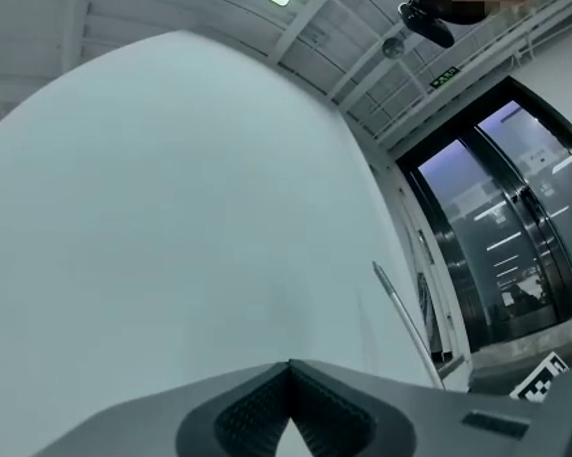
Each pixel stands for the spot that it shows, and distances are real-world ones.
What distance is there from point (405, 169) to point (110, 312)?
9.483 ft

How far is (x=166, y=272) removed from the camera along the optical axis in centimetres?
29.7

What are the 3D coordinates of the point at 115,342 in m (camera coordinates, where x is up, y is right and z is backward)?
(-0.152, -0.248, -0.199)

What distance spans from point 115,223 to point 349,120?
223.7 centimetres

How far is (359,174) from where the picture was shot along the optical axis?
107.6 cm

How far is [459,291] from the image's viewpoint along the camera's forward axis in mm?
1389

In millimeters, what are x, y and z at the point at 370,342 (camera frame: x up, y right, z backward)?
(-309, 235, -457)

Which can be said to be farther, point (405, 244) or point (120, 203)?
point (405, 244)

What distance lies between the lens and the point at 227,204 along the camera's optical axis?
44.1 centimetres

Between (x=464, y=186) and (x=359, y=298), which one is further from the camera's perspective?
(x=464, y=186)

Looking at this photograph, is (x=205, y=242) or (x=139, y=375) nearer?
(x=139, y=375)

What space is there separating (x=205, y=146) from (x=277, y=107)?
0.609 meters

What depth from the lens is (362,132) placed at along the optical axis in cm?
203.7

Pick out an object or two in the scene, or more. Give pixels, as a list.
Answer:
- handle (405, 317)

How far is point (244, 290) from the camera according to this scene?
35.3cm

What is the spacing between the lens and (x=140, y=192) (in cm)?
34.0

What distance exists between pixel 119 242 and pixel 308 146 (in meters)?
0.795

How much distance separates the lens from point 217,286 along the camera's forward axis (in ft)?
1.079
